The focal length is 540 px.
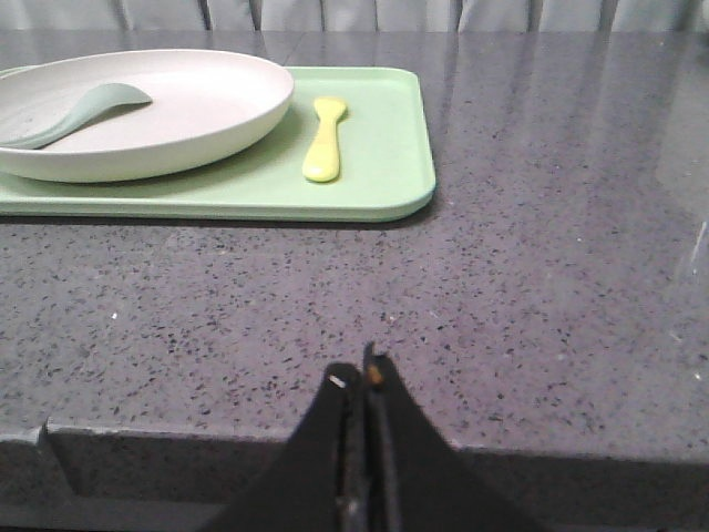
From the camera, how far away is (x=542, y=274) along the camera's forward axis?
0.819 ft

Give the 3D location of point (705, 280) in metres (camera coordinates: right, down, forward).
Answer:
(0.157, 0.012, 0.244)

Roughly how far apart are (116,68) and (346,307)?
1.148ft

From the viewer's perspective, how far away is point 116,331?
8.64 inches

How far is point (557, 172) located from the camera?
1.116 feet

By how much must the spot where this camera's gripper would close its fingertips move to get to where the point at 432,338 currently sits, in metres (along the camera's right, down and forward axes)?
(0.029, 0.002, 0.098)

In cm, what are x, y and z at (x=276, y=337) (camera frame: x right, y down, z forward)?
(-2.9, 3.3, 21.6)

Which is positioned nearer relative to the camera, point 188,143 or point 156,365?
point 156,365

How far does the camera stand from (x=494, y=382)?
0.20 m

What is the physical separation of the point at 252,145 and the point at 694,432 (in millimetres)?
298

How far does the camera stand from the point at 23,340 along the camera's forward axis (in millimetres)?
216

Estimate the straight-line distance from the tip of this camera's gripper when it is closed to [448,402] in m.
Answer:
0.08

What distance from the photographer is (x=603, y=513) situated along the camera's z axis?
17.9 cm

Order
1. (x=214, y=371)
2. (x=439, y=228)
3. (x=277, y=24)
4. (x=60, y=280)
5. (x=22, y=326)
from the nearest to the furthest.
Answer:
(x=214, y=371) < (x=22, y=326) < (x=60, y=280) < (x=439, y=228) < (x=277, y=24)

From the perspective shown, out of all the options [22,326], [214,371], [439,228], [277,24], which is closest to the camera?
[214,371]

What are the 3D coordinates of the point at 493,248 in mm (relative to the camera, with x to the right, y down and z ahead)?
(70, -2, 268)

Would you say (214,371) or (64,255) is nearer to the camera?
(214,371)

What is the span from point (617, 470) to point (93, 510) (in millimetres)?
177

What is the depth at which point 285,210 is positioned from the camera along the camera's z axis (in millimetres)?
279

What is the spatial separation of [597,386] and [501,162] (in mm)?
193

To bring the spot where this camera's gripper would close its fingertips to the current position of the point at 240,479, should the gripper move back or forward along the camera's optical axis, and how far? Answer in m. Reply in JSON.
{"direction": "forward", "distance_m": 0.066}

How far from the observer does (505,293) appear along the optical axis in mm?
238

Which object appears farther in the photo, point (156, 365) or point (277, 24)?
point (277, 24)

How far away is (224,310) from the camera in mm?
230

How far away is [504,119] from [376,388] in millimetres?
367

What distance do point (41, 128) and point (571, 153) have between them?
1.213 feet

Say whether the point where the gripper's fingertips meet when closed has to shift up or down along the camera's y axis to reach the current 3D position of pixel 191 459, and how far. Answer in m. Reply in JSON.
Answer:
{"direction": "down", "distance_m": 0.036}
